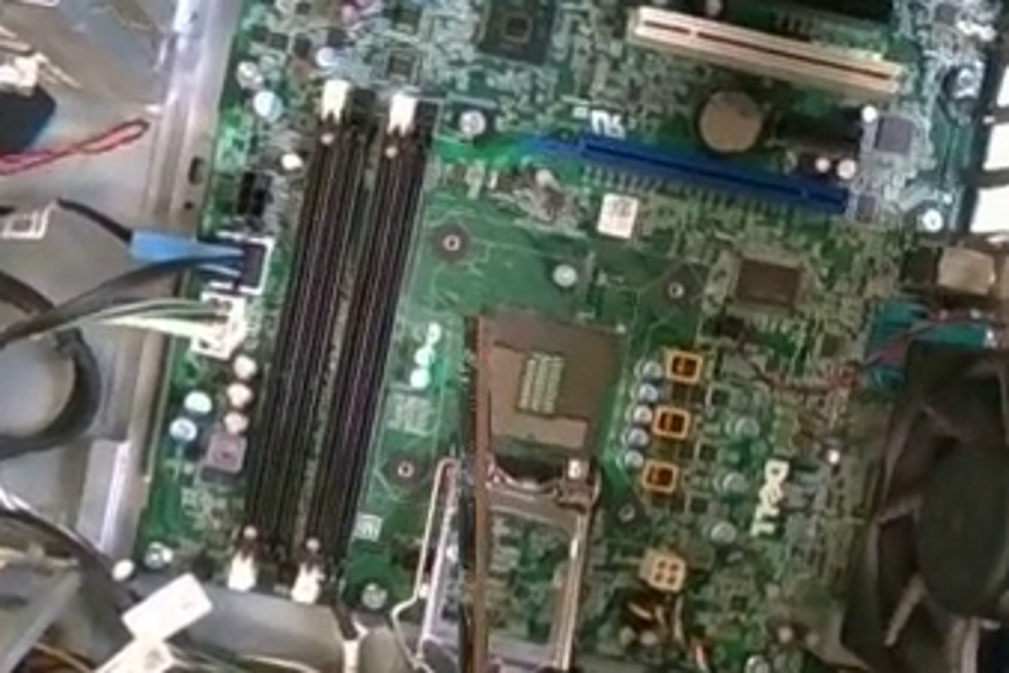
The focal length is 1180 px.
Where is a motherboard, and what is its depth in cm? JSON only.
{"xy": [596, 162], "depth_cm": 37.5}
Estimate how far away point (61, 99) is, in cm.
36.9
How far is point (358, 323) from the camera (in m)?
0.373
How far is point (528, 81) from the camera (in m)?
0.374
